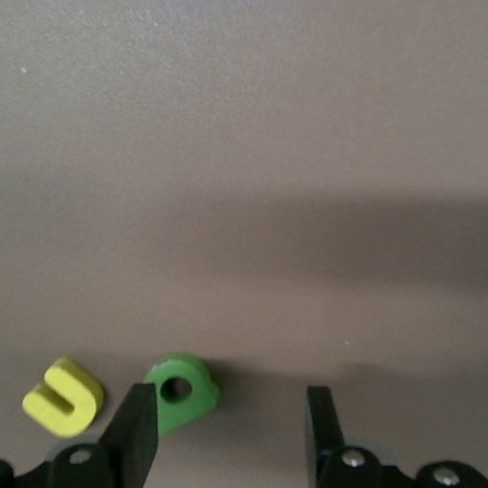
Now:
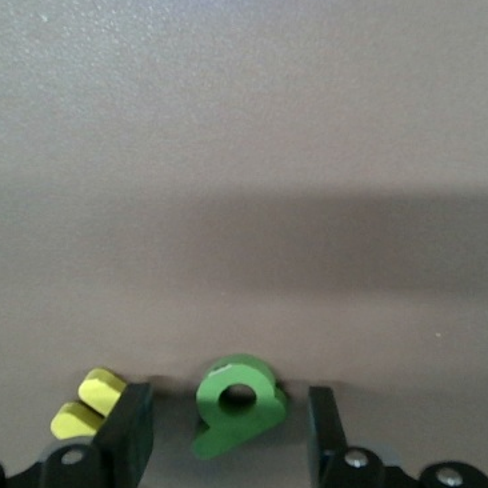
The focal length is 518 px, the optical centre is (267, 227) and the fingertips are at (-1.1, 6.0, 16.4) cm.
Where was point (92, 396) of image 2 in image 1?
[56, 381]
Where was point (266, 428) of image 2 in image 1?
[198, 415]
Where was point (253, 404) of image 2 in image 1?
[189, 394]
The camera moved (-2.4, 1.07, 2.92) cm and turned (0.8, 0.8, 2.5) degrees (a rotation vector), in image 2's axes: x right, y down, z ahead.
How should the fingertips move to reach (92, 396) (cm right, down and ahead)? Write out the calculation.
Same point in image 1: (56, 381)
Lens distortion: small
With the camera's turn undone = (56, 381) rotated by (-0.8, -0.8, -2.5) degrees = (54, 399)
Shift in x = 54 - 92 = -38 px
Pixels from centre = 54 - 267 = -213 px
Depth = (focal length * move right - pixels from centre * move ahead) / shift = (518 * (-2.4) - (-213) * 2.92) / (-38) = (-1243.2 - (-621.96)) / (-38) = -621.24 / (-38) = 16.3 cm
Right of the camera = (x - centre x) * depth / focal length = (92 - 267) * 16.3 / 518 = -5.5 cm
Down from the camera = (y - centre y) * depth / focal length = (396 - 227) * 16.3 / 518 = 5.3 cm
Offset = (right, down, depth) - fingertips = (-5.5, 5.3, 16.3) - (-1.1, 6.0, 16.4) = (-4.4, -0.7, -0.1) cm
Is that point where the fingertips would close? maybe
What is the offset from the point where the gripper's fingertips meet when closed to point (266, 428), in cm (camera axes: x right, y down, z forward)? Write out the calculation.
Same point in image 1: (198, 415)
Lens distortion: small
With the camera's turn undone = (198, 415) rotated by (-0.8, -0.8, -2.5) degrees = (199, 427)
Shift in x = 199 - 266 = -67 px
Pixels from centre = 199 - 267 = -68 px
Depth = (focal length * move right - pixels from centre * move ahead) / shift = (518 * (-2.4) - (-68) * 2.92) / (-67) = (-1243.2 - (-198.56)) / (-67) = -1044.64 / (-67) = 15.6 cm
Right of the camera = (x - centre x) * depth / focal length = (266 - 267) * 15.6 / 518 = 0.0 cm
Down from the camera = (y - centre y) * depth / focal length = (428 - 227) * 15.6 / 518 = 6.1 cm
Offset = (right, down, depth) - fingertips = (0.0, 6.1, 15.6) - (-1.1, 6.0, 16.4) = (1.1, 0.1, -0.8) cm
Is that point where the fingertips would close? yes
